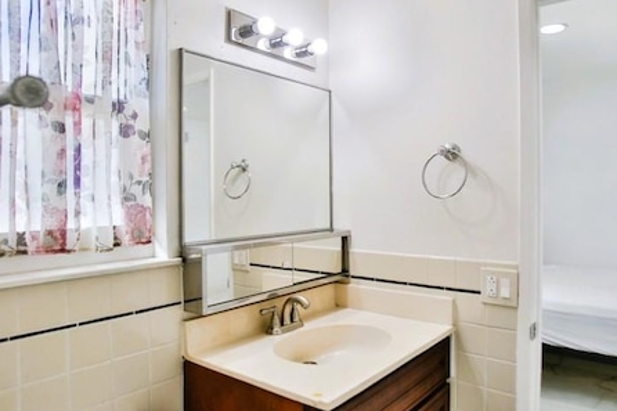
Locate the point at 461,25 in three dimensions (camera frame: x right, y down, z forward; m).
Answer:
(0.62, -0.73, 1.73)

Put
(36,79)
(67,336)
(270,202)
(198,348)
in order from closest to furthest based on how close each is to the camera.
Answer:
1. (36,79)
2. (67,336)
3. (198,348)
4. (270,202)

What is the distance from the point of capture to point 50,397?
1258 millimetres

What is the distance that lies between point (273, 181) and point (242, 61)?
1.68 ft

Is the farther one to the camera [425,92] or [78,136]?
[425,92]

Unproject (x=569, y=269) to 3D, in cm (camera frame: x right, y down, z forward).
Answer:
(242, 59, 396)

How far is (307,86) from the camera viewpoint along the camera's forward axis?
2.06 meters

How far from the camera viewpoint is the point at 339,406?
1267 millimetres

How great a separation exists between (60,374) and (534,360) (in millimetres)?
1587

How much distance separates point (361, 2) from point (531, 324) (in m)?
1.57

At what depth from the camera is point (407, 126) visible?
1.89m

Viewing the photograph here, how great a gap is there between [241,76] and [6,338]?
1.15m

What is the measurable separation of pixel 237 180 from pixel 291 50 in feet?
2.13

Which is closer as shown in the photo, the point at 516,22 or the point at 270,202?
the point at 516,22

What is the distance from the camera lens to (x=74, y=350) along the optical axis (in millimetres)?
1297

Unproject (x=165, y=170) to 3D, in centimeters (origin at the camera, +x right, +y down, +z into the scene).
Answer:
(-47, -12, 151)

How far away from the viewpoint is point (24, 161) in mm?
1236

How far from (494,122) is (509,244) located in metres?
0.47

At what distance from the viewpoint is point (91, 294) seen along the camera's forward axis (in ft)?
4.37

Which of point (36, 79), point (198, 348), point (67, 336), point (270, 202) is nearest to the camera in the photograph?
point (36, 79)

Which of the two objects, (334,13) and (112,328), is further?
(334,13)

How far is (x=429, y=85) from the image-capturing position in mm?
1820

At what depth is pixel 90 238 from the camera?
137cm
